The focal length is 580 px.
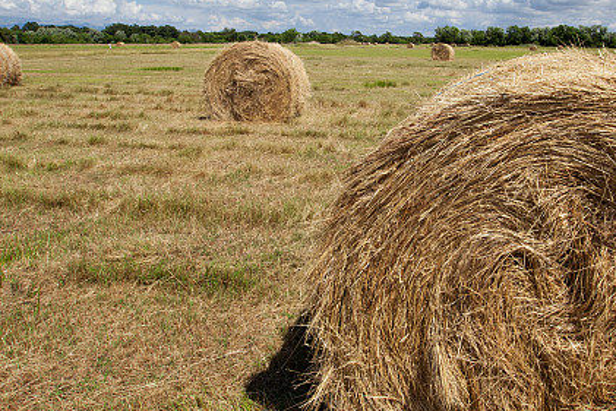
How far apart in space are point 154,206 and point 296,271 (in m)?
2.64

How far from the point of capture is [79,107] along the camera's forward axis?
16.8 meters

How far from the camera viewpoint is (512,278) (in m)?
3.22

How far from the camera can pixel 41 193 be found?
8.16m

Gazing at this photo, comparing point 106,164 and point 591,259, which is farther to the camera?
point 106,164

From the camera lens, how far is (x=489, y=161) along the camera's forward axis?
3.18m

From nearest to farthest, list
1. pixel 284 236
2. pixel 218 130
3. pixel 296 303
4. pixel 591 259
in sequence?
pixel 591 259 < pixel 296 303 < pixel 284 236 < pixel 218 130

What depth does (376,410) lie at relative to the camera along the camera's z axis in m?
3.47

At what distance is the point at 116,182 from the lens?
8.93m

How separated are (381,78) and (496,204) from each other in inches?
874

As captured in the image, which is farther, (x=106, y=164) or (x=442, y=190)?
(x=106, y=164)

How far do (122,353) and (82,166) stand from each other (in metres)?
5.98

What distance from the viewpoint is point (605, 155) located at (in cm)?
302

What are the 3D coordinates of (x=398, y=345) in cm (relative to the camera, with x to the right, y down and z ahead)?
(55, 83, 341)

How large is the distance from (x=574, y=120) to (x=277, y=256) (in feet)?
12.0

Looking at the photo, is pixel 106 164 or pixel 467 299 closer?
pixel 467 299

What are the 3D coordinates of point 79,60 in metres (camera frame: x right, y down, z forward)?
(-14.72, -9.61, 40.31)

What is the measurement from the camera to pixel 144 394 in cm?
408

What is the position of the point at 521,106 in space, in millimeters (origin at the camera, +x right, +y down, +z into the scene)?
(1224, -569, 3130)

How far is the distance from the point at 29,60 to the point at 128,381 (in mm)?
41356

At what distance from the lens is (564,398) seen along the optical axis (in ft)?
10.4

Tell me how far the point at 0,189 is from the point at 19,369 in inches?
182

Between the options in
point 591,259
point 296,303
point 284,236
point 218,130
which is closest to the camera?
point 591,259
